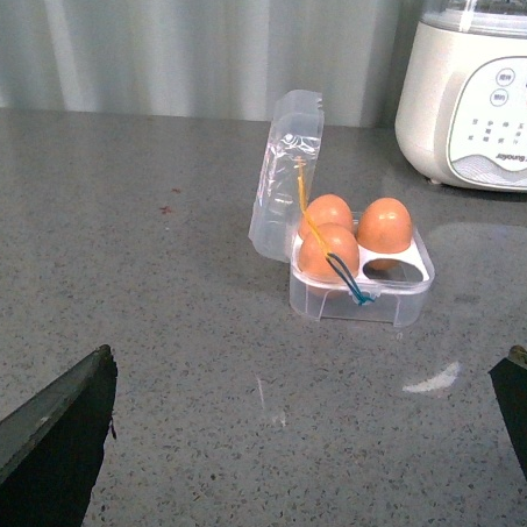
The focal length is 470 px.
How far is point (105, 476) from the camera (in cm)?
21.9
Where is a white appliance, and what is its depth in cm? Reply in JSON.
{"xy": [515, 65], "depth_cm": 43.5}
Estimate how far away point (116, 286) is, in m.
0.347
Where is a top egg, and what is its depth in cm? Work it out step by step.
Location: (384, 228)
Opposite edges: (384, 198), (384, 253)
Apparent span = 253 − 198 = 55 px
Physical span ≈ 4.3 cm
Depth = focal length × physical span ÷ apparent span = 470 × 4.3 ÷ 55 = 36.7 cm
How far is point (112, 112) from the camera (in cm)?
73.9
